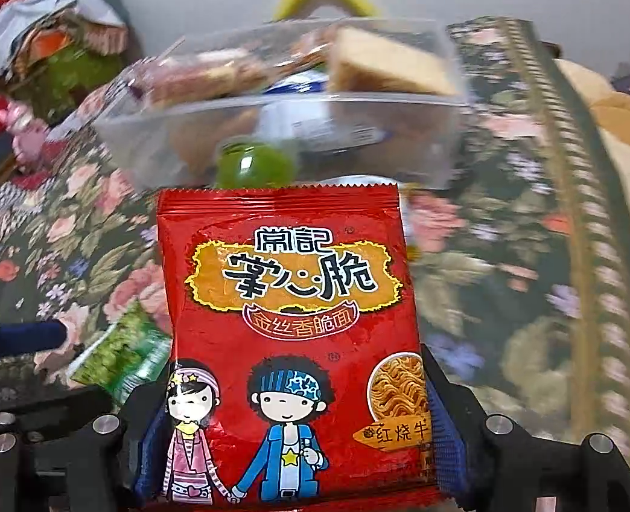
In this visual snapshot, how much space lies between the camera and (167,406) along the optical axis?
0.267 ft

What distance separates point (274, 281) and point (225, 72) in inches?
7.99

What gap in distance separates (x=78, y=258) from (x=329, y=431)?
258mm

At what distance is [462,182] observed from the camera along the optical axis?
235 mm

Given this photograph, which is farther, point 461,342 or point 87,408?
point 461,342

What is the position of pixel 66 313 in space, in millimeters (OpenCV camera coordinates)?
(-167, 38, 210)

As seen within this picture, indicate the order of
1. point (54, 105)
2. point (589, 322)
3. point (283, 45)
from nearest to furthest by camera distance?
point (589, 322), point (283, 45), point (54, 105)

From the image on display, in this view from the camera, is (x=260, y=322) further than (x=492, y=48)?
No

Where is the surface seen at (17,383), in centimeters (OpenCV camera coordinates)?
(-19.0, 8.2, 17.3)

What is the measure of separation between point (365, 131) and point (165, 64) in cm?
14.6

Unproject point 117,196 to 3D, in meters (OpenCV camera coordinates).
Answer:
(-0.176, -0.054, 0.298)

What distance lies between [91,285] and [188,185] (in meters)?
0.106

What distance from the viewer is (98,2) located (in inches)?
43.42

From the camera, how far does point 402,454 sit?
80 millimetres

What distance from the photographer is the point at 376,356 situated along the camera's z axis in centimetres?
9.2

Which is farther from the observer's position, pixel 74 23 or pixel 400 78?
pixel 74 23

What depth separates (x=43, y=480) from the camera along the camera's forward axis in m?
0.055

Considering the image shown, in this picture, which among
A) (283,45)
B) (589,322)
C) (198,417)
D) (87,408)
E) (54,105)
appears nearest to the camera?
(198,417)

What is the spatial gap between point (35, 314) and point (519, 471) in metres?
0.293

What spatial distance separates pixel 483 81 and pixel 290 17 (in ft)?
3.971

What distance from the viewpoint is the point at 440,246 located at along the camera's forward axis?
7.81 inches

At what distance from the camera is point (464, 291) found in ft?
0.579

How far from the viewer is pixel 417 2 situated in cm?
111.9
